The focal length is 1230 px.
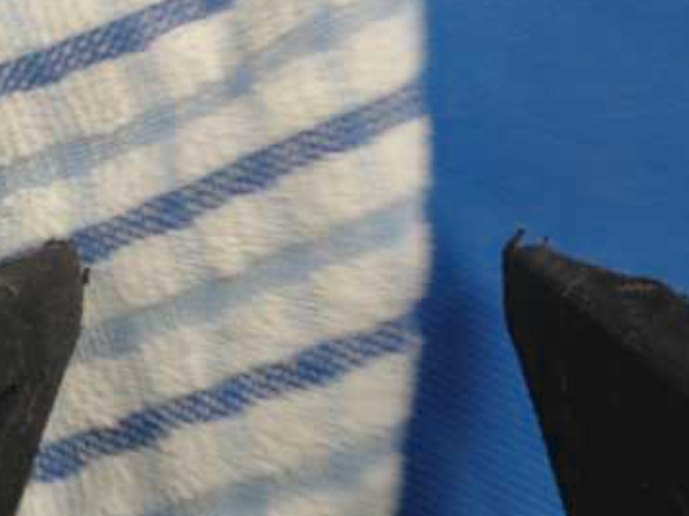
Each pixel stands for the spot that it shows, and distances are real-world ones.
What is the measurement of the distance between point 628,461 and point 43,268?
0.231 ft

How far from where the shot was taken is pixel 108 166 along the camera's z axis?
0.176 meters

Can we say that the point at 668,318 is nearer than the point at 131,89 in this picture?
Yes

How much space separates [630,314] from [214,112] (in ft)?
0.244

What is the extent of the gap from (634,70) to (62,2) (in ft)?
0.290

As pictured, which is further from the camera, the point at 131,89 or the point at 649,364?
the point at 131,89

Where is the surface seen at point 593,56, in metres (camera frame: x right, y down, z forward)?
(0.039, -0.031, 0.193)

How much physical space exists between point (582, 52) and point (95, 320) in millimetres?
86

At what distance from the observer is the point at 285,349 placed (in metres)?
0.175

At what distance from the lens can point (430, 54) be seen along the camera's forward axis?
0.628ft

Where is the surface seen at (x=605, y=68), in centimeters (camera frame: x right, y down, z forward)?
(4.1, -3.0, 19.3)

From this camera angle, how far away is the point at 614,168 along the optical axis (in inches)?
7.53

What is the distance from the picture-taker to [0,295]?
133 mm

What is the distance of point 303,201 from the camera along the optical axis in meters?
0.174

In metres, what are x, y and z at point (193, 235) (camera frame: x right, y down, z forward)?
(-0.022, -0.003, 0.175)

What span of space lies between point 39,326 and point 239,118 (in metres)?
0.048

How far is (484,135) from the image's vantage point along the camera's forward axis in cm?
19.0

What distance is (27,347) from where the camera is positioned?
0.140 m

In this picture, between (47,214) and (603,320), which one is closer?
(603,320)

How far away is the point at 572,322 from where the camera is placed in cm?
13.3

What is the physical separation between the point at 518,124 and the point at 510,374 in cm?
3.9
